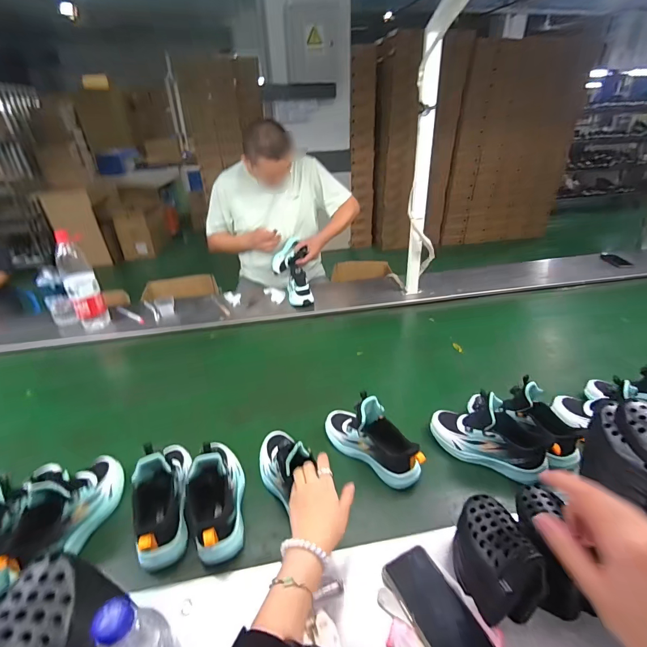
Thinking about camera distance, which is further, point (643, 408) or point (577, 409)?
point (577, 409)

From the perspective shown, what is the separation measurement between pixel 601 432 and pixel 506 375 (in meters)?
0.638

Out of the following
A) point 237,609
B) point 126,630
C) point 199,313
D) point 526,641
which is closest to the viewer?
point 126,630

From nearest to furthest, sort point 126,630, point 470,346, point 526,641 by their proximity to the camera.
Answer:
point 126,630
point 526,641
point 470,346

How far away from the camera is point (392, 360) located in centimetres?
133.4

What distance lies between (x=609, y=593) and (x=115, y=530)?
717 millimetres

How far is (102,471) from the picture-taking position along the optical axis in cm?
65.4

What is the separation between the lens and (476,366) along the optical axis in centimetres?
114.1

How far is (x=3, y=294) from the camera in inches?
56.00

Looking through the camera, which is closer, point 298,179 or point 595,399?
point 595,399

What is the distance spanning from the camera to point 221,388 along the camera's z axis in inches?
47.59

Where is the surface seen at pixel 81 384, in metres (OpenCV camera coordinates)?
(-0.703, 0.178, 1.017)

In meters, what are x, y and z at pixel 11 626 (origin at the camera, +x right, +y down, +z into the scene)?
(-0.307, 0.298, 0.345)

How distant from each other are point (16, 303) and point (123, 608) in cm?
175.0

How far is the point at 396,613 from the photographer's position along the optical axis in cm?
46.9

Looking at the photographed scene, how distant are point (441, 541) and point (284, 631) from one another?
0.313 meters

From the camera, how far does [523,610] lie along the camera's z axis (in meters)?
0.433

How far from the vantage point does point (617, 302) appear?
5.038ft

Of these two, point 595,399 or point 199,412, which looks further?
point 199,412

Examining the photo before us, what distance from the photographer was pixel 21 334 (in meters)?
1.537

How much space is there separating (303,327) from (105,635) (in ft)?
3.463

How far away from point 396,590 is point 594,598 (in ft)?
0.995

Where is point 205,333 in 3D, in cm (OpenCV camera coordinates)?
(-39.6, 3.3, 117.9)
